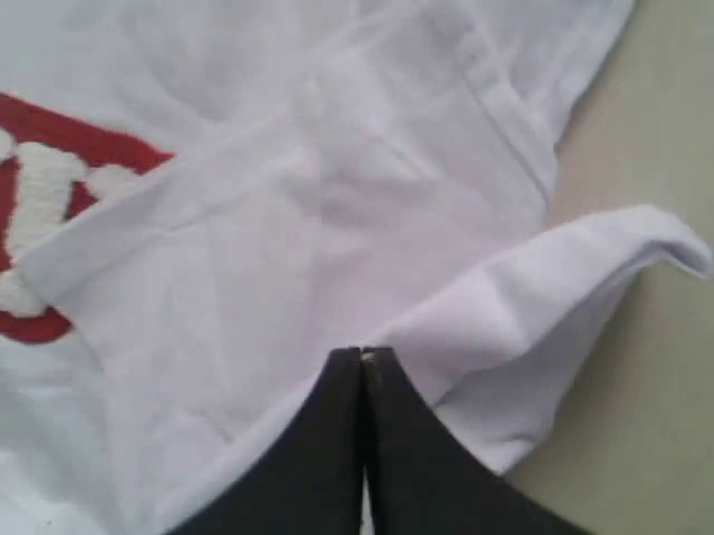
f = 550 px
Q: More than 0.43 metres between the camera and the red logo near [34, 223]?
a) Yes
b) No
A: b
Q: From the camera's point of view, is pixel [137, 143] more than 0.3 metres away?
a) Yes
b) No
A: b
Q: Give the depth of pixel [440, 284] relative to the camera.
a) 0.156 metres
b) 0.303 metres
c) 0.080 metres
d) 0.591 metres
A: a
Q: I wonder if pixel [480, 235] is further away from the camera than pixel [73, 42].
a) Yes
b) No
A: b
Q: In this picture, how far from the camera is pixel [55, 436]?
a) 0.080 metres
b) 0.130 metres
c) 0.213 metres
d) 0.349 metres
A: c
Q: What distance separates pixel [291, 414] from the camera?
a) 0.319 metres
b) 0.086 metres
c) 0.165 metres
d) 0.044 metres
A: c
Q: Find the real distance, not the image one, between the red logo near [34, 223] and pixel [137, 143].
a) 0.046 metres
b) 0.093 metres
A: a
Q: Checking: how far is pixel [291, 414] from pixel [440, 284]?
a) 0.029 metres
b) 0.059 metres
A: b
